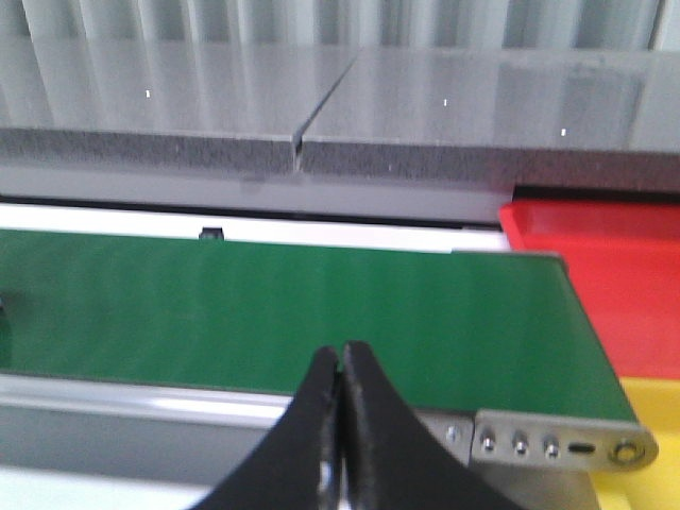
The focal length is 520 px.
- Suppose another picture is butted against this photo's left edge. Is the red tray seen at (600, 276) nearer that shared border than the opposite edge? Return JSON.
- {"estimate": "no"}
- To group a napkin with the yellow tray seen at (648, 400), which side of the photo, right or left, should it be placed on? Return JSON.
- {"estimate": "right"}
